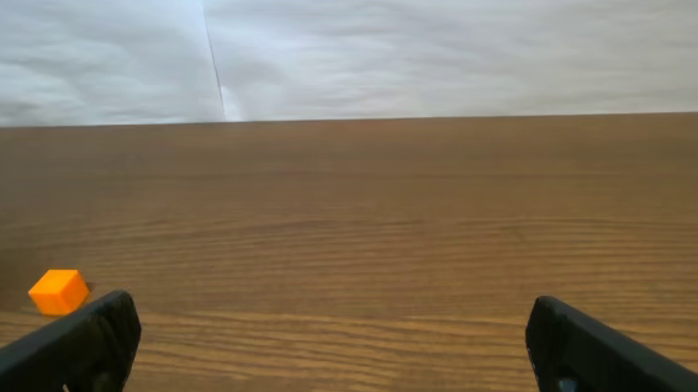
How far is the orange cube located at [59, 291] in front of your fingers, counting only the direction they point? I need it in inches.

6.5

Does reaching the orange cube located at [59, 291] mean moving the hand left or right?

left

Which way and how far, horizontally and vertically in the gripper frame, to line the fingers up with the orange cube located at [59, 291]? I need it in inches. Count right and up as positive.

[-8.6, -5.7]

